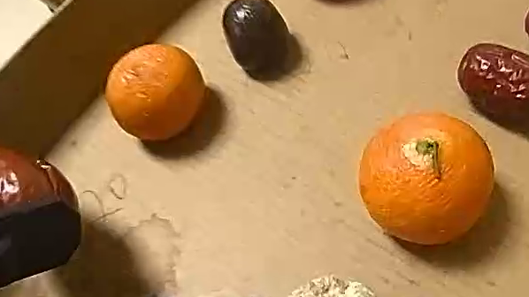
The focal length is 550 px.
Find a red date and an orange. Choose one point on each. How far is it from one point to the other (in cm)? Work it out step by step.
Red date: pixel (503, 81), depth ≈ 15.2 cm
Orange: pixel (425, 170), depth ≈ 12.7 cm
Difference across the image ≈ 3.9 cm
Depth difference = 15.2 − 12.7 = 2.5 cm
Distance = √(difference across the image² + depth difference²) = √(3.9² + 2.5²) = 4.6 cm
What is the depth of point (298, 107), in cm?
17.6
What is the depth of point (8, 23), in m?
1.591
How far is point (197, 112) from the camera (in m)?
0.173
